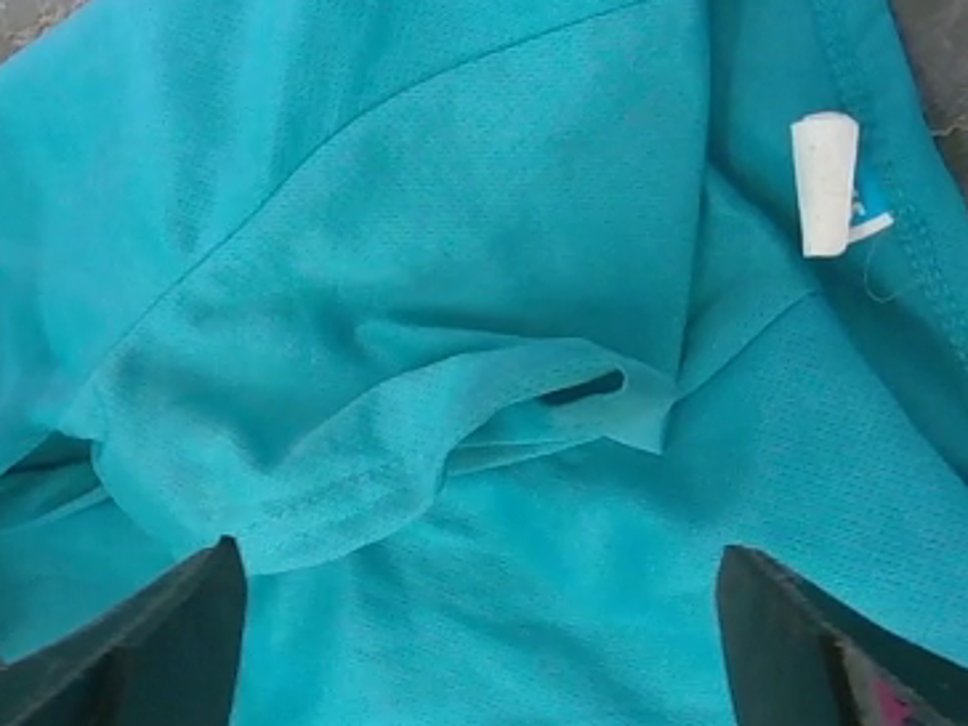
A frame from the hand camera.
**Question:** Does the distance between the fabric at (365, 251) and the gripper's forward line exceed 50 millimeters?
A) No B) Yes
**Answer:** A

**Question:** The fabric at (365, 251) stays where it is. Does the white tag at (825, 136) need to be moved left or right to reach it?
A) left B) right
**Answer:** A

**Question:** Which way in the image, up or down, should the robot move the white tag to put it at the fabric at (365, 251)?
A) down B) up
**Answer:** A

